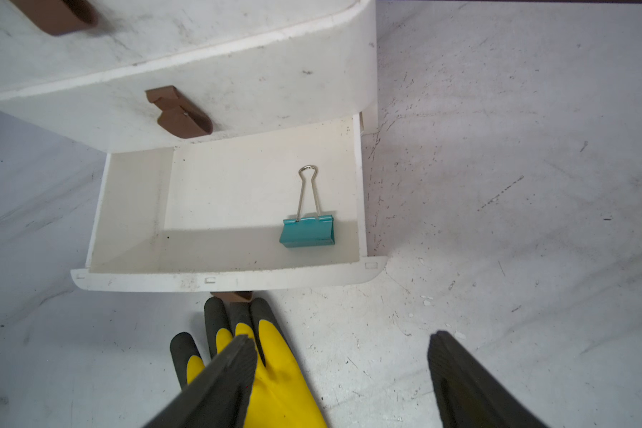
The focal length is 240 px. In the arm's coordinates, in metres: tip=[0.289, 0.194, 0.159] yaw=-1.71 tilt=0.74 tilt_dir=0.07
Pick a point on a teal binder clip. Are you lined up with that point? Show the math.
Teal binder clip: at (306, 232)
Going straight down, the gripper lands at: (367, 304)
Error right in the image ≈ -0.057 m
Error up in the image ≈ 0.064 m
Image right, in the arm's axes = (cos(yaw), sin(yaw)) = (cos(-1.71), sin(-1.71)) = (-0.139, -0.990)
Image up, in the arm's axes = (-sin(yaw), cos(yaw)) = (0.990, -0.139)
Move = error right · image right + error up · image up = -0.057 · (-0.139, -0.990) + 0.064 · (0.990, -0.139) = (0.071, 0.048) m
Goal = tip + move = (0.289, 0.194) + (0.071, 0.048) = (0.360, 0.242) m
Length of the move = √(0.071² + 0.048²) = 0.086 m
Lined up (within 0.02 m)? 0.086 ≥ 0.02, so no
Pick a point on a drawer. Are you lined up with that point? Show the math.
Drawer: at (194, 205)
Going straight down, the gripper lands at: (367, 304)
Error right in the image ≈ -0.199 m
Error up in the image ≈ 0.097 m
Image right, in the arm's axes = (cos(yaw), sin(yaw)) = (cos(-1.71), sin(-1.71)) = (-0.139, -0.990)
Image up, in the arm's axes = (-sin(yaw), cos(yaw)) = (0.990, -0.139)
Move = error right · image right + error up · image up = -0.199 · (-0.139, -0.990) + 0.097 · (0.990, -0.139) = (0.124, 0.184) m
Goal = tip + move = (0.289, 0.194) + (0.124, 0.184) = (0.413, 0.378) m
Length of the move = √(0.124² + 0.184²) = 0.222 m
Lined up (within 0.02 m)? 0.222 ≥ 0.02, so no
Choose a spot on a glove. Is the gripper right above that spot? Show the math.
Glove: at (282, 404)
Going straight down, the gripper lands at: (367, 304)
Error right in the image ≈ -0.077 m
Error up in the image ≈ -0.080 m
Image right, in the arm's axes = (cos(yaw), sin(yaw)) = (cos(-1.71), sin(-1.71)) = (-0.139, -0.990)
Image up, in the arm's axes = (-sin(yaw), cos(yaw)) = (0.990, -0.139)
Move = error right · image right + error up · image up = -0.077 · (-0.139, -0.990) + (-0.080) · (0.990, -0.139) = (-0.068, 0.087) m
Goal = tip + move = (0.289, 0.194) + (-0.068, 0.087) = (0.221, 0.281) m
Length of the move = √((-0.068)² + 0.087²) = 0.110 m
Lined up (within 0.02 m)? 0.110 ≥ 0.02, so no
